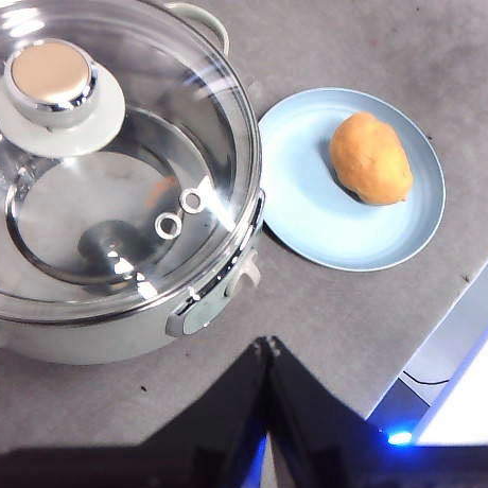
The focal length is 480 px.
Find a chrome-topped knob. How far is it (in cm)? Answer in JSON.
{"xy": [50, 74], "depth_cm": 25.7}
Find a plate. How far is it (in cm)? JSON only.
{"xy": [345, 233], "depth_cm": 46.8}
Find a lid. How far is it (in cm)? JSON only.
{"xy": [90, 138], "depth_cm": 27.7}
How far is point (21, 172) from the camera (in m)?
0.382
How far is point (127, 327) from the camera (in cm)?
29.4
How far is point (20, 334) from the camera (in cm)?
28.3
